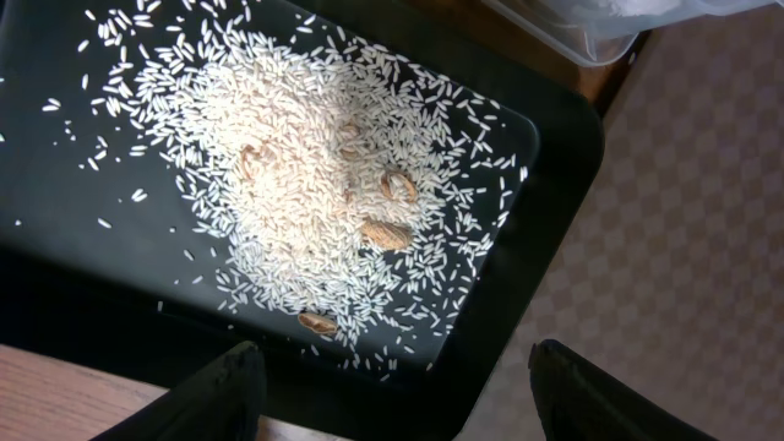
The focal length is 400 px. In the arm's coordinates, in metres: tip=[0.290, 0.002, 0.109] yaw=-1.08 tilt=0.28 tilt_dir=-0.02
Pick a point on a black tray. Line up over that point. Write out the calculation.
Black tray: at (80, 317)
Going straight down, the gripper lands at: (363, 240)
Error right in the image: about -0.133 m
Error up in the image: about -0.030 m
Image right, in the arm's axes = (cos(yaw), sin(yaw)) = (cos(-1.08), sin(-1.08)) = (0.471, -0.882)
Image up, in the arm's axes = (-sin(yaw), cos(yaw)) = (0.882, 0.471)
Move = error right * image right + error up * image up = -0.133 * (0.471, -0.882) + (-0.030) * (0.882, 0.471) = (-0.089, 0.103) m
New position = tip + move = (0.290, 0.002) + (-0.089, 0.103) = (0.201, 0.105) m
Length of the move = sqrt((-0.089)^2 + 0.103^2) = 0.136 m
Lined up to begin with (within 0.02 m)? 0.136 >= 0.02, so no
